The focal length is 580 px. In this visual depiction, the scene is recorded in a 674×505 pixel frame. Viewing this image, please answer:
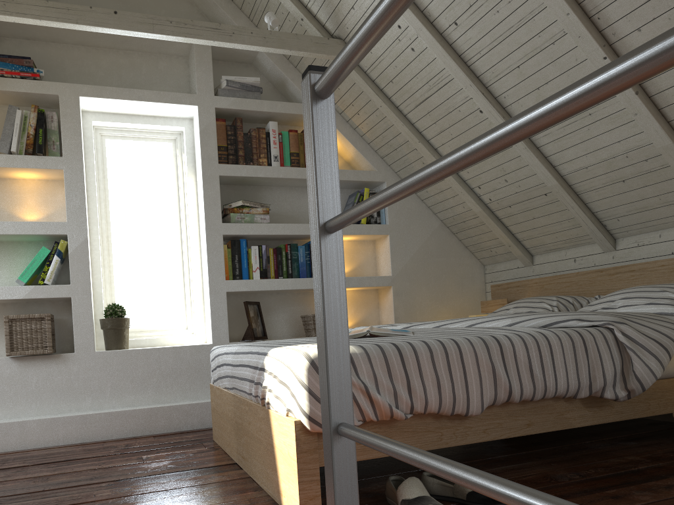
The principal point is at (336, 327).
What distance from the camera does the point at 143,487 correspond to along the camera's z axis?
1.95 meters

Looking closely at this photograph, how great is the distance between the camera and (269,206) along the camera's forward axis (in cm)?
341

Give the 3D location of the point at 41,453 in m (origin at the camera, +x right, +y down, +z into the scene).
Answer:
(-1.37, 0.58, 2.69)

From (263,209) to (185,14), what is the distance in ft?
4.08

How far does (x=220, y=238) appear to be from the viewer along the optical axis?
323 cm

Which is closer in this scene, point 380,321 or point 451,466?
point 451,466

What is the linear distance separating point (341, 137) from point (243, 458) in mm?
2219

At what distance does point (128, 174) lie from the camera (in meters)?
3.41

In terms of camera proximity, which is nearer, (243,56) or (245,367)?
(245,367)

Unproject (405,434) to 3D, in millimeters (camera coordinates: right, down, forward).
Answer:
(191, 298, 1605)

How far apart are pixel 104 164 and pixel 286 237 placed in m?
1.11

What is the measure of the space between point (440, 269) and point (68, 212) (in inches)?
86.3

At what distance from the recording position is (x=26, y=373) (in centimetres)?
287

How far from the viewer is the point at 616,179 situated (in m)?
2.54

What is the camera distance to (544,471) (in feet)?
6.05

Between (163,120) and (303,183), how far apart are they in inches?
34.4

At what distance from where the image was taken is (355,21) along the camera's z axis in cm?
278

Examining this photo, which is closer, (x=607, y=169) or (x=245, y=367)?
(x=245, y=367)

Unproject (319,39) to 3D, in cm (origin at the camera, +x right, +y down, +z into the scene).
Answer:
(-9, -144, 290)

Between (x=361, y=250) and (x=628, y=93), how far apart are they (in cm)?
191

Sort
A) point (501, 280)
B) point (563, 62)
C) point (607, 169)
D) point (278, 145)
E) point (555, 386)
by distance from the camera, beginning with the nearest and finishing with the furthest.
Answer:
point (555, 386) < point (563, 62) < point (607, 169) < point (278, 145) < point (501, 280)

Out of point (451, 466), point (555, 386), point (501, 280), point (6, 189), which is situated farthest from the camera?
point (501, 280)

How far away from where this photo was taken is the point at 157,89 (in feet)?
10.9
